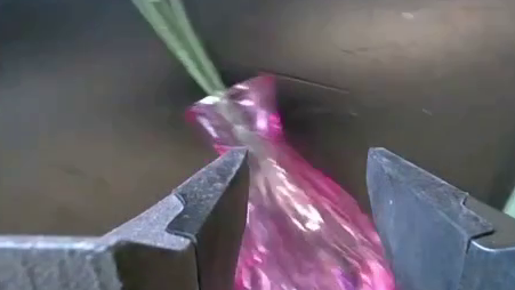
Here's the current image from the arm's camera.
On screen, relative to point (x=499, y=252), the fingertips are higher.
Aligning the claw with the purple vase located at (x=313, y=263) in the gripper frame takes 0.004 meters to the right and 0.056 meters down.
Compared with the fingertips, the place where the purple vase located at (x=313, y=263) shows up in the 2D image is lower.
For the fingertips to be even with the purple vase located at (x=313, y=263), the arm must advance 0.021 meters.
